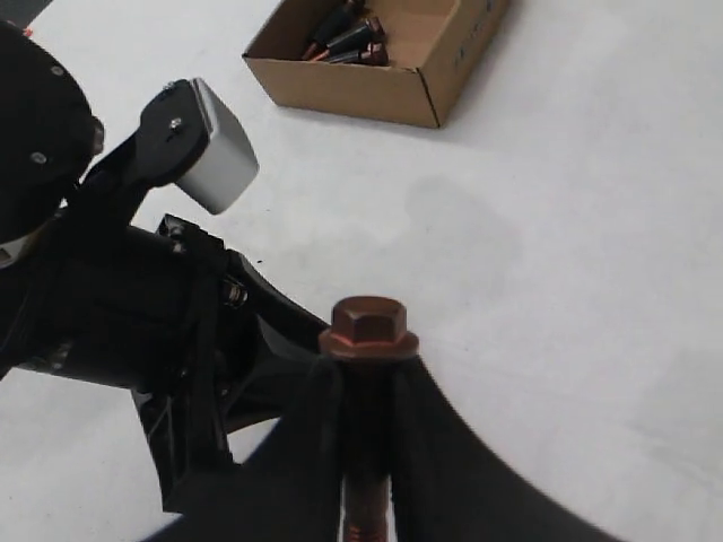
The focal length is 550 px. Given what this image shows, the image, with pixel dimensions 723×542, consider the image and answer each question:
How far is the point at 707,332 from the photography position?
0.771 ft

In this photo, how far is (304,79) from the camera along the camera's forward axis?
36.7cm

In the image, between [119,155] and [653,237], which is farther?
[653,237]

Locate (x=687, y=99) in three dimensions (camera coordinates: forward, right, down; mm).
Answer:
(290, 165, -77)

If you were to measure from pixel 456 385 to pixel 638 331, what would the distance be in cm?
8.4

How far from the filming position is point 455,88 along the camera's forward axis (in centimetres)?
34.5

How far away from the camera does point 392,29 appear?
15.96 inches

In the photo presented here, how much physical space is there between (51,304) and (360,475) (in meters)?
0.119

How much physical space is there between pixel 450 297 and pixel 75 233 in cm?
17.7

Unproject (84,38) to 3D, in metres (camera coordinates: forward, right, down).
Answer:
(0.571, -0.292, -0.214)

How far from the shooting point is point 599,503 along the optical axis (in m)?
0.220

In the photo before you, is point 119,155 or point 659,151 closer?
point 119,155

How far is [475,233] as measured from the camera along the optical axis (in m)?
0.298

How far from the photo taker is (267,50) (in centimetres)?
39.7

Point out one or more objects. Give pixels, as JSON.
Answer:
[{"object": "bolt", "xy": [368, 329]}]

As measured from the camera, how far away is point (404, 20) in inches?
15.87

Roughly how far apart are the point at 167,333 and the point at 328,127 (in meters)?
0.225

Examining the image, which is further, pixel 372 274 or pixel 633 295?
pixel 372 274
